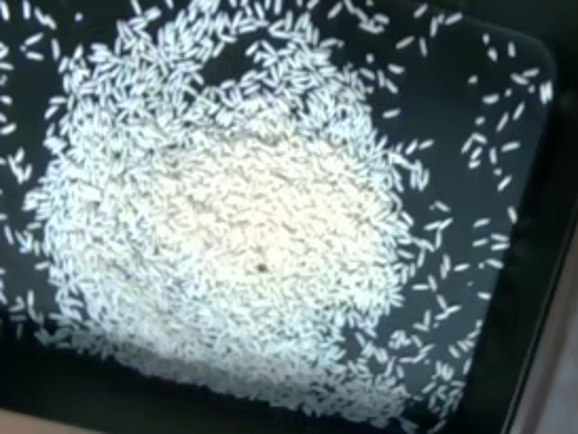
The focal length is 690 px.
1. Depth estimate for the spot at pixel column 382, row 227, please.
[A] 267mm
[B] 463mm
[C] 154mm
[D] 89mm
A
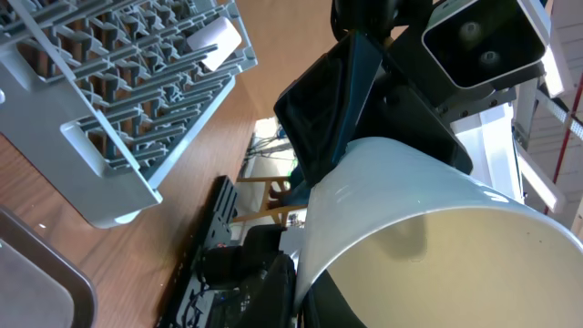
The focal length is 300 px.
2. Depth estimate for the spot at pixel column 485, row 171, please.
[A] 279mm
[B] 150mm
A
